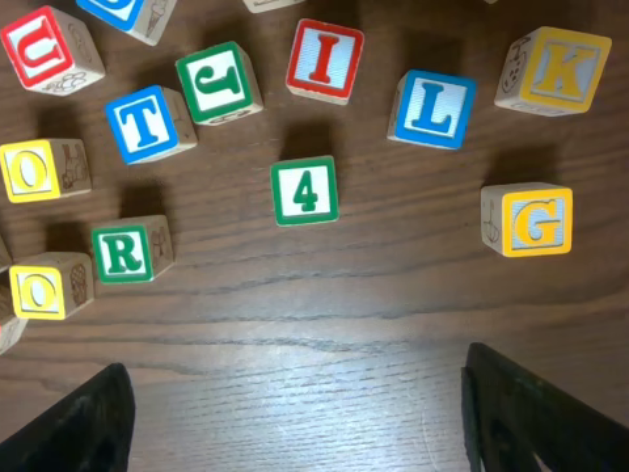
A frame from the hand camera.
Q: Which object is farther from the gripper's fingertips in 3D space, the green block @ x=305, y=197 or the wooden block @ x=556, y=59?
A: The wooden block.
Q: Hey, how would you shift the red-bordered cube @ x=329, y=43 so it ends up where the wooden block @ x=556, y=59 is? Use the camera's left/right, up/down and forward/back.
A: Right 3.7 inches, down 0.4 inches, back 0.4 inches.
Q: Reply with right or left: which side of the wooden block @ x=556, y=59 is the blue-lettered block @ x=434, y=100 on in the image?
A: Left.
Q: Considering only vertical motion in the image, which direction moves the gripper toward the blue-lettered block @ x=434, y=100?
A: Up.
